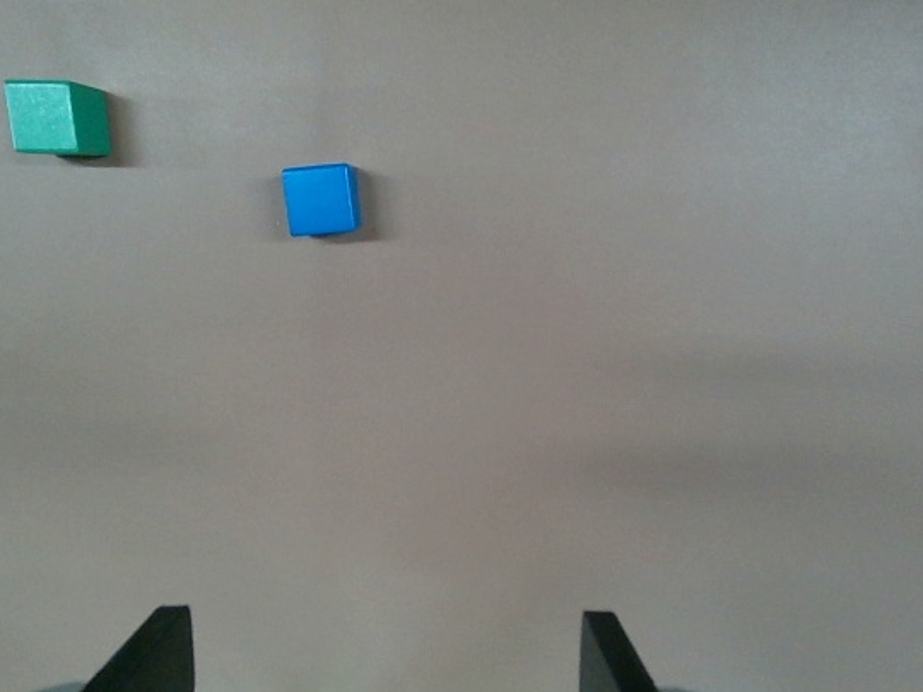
Please report the distance between the fingertips and the blue block at pixel (322,193).

roughly 38.6 centimeters

